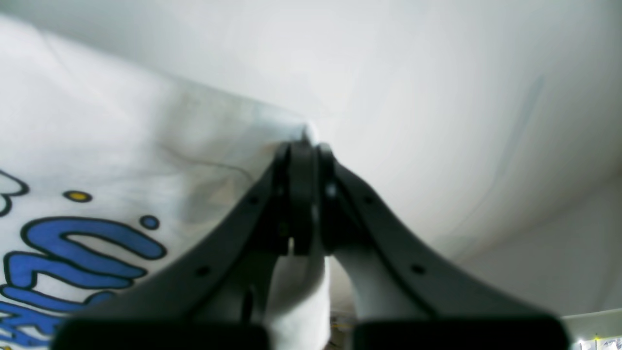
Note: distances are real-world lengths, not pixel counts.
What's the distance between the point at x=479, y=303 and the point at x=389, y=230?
2.6 centimetres
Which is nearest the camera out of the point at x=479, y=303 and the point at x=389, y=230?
the point at x=479, y=303
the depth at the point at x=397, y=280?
5.7 centimetres
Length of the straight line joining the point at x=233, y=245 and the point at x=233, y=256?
0.4 centimetres
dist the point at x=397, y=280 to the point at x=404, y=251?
0.9 centimetres
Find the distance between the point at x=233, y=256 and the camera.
6.3 centimetres
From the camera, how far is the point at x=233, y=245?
6.7 centimetres
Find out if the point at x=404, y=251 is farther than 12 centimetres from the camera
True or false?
false
